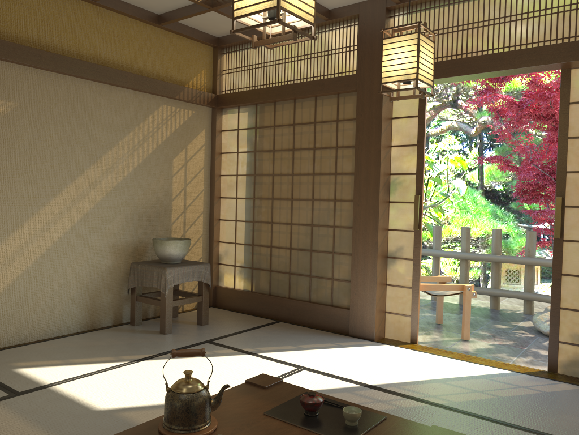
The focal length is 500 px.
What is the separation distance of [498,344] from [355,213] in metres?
1.91

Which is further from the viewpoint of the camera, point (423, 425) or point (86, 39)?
point (86, 39)

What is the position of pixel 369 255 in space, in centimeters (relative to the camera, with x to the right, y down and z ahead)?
(71, 33, 443)

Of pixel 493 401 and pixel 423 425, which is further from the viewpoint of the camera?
pixel 493 401

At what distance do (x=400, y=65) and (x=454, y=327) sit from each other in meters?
3.60

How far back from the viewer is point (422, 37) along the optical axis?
2.66m

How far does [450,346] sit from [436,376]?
4.11ft

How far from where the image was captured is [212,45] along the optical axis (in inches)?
217

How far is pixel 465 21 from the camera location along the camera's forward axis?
13.1ft

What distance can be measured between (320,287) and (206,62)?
9.04ft

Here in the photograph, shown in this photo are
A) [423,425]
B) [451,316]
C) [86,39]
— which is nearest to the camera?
[423,425]

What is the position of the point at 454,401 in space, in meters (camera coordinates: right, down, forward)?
(1.02, 1.13, 3.08)

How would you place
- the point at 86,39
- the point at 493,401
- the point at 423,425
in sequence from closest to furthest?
1. the point at 423,425
2. the point at 493,401
3. the point at 86,39

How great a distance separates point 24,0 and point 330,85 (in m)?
2.62

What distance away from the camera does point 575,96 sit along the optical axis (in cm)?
363

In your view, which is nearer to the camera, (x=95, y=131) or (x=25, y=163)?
(x=25, y=163)

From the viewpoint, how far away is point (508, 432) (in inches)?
106

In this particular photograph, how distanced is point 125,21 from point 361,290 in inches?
130

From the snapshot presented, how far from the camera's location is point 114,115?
4.65 metres

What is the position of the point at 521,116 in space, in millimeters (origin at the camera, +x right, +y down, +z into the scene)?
(2829, -1233, 6126)

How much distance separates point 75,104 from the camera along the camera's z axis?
4.34 meters

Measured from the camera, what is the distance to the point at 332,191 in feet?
15.6

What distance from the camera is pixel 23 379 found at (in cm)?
325
